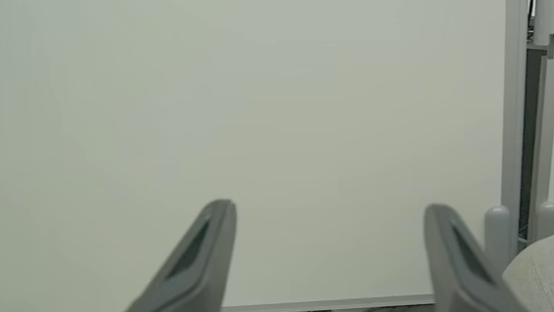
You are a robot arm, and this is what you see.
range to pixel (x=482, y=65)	66.6 cm
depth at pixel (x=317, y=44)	69.8 cm
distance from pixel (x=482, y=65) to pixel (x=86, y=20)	57.4 cm
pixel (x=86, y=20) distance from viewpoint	74.5 cm
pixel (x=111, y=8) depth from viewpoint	73.3 cm
